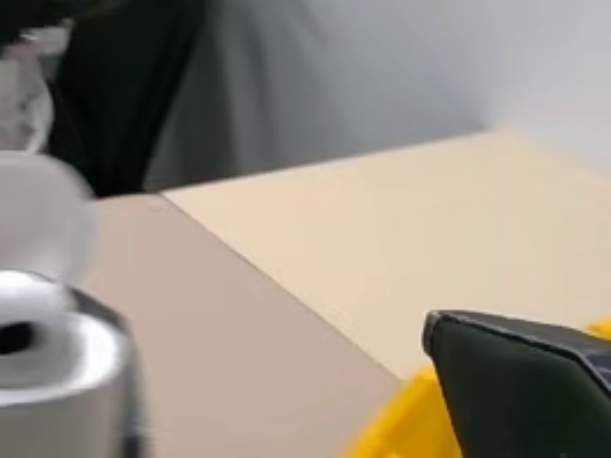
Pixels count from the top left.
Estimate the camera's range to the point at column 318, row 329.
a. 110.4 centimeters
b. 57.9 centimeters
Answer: b
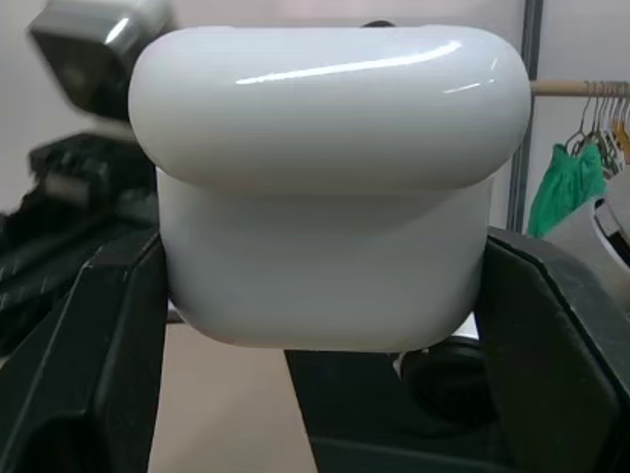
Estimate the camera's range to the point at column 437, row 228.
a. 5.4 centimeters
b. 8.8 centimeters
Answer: b
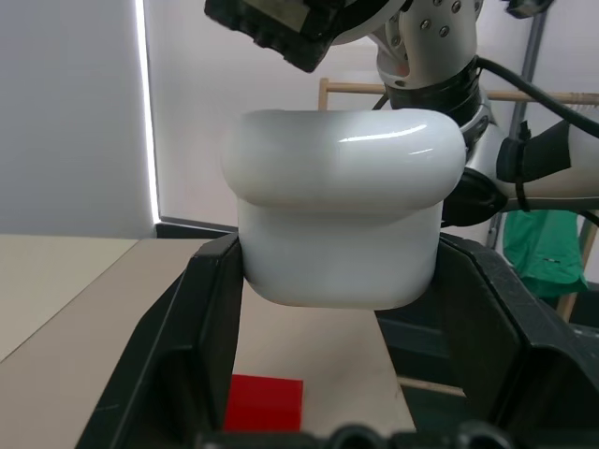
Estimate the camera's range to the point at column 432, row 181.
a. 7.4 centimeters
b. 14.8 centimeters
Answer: a
